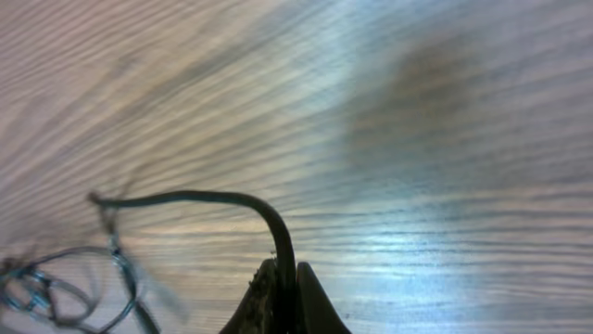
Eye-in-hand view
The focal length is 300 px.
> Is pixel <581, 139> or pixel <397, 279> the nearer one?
pixel <581, 139>
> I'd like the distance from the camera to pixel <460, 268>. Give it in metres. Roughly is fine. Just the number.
0.16
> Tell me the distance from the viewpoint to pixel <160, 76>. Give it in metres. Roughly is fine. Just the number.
0.17
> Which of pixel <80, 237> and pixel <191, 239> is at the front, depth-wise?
pixel <191, 239>
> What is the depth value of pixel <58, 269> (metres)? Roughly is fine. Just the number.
0.28
